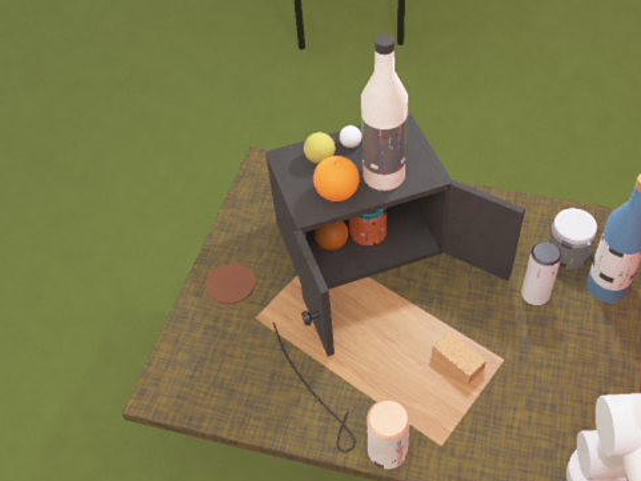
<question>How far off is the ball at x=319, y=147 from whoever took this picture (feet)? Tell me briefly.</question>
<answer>From the viewpoint of this photo, the ball at x=319, y=147 is 4.6 ft away.</answer>
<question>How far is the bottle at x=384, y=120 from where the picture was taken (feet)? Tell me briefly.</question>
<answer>Relative to the camera, the bottle at x=384, y=120 sits at a depth of 4.1 ft.</answer>
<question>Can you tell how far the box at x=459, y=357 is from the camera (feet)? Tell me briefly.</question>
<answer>The depth of the box at x=459, y=357 is 4.5 ft.</answer>
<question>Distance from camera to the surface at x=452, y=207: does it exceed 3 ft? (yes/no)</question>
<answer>yes</answer>
